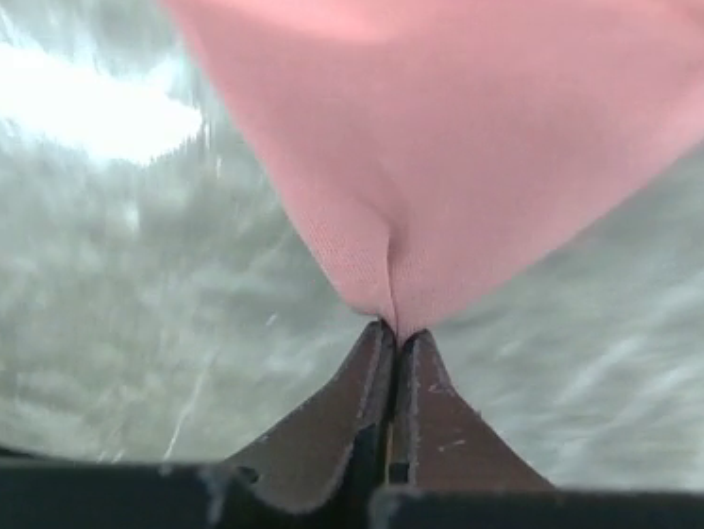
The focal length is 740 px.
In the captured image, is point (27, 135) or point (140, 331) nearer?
point (27, 135)

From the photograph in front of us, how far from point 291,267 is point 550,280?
0.099m

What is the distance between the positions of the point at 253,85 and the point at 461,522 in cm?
22.8

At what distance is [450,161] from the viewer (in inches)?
10.08

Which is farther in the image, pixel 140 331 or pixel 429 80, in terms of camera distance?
pixel 140 331

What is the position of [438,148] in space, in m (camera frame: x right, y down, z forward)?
(0.030, -0.040, 0.254)

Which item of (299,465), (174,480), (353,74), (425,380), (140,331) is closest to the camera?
(174,480)

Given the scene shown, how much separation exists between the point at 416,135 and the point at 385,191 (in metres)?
0.022

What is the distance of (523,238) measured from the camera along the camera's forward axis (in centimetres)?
27.0

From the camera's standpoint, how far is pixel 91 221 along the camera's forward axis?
10.36 inches

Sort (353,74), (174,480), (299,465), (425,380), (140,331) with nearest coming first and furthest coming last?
1. (174,480)
2. (299,465)
3. (425,380)
4. (353,74)
5. (140,331)

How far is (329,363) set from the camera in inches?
11.34

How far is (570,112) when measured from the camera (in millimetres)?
251

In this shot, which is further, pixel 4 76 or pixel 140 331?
pixel 140 331

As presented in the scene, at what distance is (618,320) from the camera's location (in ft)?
0.948

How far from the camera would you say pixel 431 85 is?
0.247 m

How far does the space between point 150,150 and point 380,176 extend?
0.078 meters

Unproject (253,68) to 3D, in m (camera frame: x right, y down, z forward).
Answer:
(-0.031, -0.063, 0.243)

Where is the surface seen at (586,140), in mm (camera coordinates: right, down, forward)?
(83, -44, 256)

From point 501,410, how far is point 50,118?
199mm

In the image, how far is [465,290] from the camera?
0.277m

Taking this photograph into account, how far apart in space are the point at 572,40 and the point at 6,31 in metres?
0.181

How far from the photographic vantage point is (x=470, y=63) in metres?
0.244
